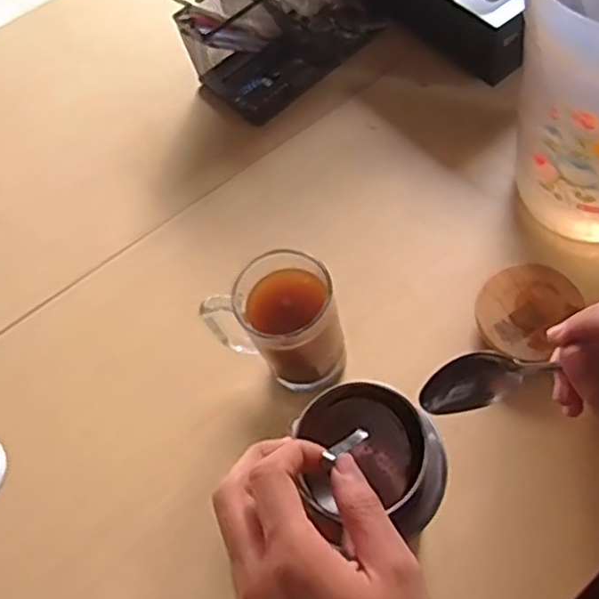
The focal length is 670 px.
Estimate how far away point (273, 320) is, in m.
0.492
